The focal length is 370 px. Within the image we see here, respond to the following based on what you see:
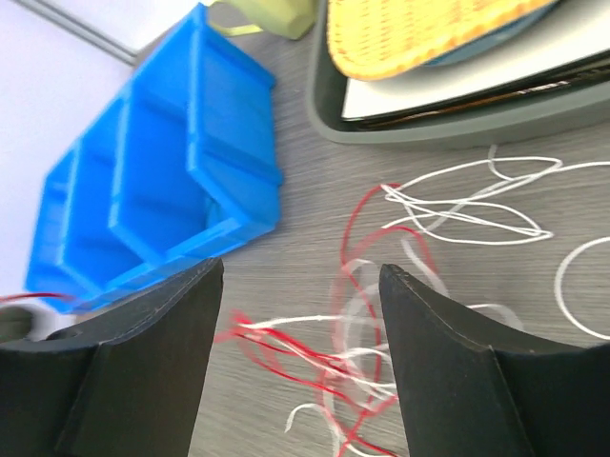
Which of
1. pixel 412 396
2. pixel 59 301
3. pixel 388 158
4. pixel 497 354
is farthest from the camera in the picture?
pixel 59 301

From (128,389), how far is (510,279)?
0.232 metres

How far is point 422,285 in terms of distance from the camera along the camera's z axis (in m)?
0.117

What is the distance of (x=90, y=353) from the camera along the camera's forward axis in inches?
2.37

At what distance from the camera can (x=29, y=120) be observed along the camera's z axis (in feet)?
2.353

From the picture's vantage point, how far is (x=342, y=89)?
0.319 metres

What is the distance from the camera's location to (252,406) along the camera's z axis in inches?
13.92

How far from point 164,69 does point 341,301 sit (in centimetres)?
34.5

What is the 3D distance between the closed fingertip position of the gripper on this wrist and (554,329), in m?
0.166

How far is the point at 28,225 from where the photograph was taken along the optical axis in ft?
2.319

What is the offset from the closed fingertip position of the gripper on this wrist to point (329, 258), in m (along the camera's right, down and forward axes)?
(0.023, 0.009, 0.185)

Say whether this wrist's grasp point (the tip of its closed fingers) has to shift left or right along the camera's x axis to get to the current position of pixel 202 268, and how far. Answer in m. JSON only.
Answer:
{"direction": "left", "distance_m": 0.034}

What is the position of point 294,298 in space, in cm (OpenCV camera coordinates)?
(-1.2, 6.6, 35.1)

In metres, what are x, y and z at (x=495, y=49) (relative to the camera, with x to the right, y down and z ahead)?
(0.123, -0.116, 0.241)

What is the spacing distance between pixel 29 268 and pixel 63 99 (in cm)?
38.8

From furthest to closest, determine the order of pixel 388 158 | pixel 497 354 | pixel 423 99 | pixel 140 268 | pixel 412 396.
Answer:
pixel 140 268, pixel 388 158, pixel 423 99, pixel 412 396, pixel 497 354

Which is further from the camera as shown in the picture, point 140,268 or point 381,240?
point 140,268

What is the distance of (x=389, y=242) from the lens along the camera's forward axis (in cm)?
29.9

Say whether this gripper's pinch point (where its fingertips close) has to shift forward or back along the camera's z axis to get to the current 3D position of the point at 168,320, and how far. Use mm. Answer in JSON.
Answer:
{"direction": "back", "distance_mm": 56}

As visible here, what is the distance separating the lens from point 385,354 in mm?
279

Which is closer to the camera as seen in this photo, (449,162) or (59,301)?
(449,162)

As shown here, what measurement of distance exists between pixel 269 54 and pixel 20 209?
1.887 feet

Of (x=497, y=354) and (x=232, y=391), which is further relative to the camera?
(x=232, y=391)

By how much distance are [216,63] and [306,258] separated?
0.219 metres

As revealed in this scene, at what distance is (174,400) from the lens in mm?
98

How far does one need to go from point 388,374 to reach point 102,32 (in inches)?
35.74

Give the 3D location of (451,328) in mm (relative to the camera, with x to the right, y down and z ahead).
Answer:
(32, 22, 82)
